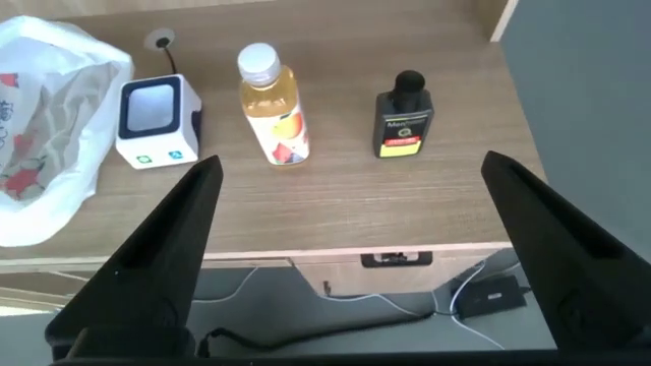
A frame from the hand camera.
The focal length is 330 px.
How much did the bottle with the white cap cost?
I can't tell its price from the photo.
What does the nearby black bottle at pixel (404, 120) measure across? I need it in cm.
6.2 cm.
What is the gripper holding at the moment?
The gripper isn't holding anything; its jaws are open and empty.
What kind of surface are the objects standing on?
A wood-grain tabletop
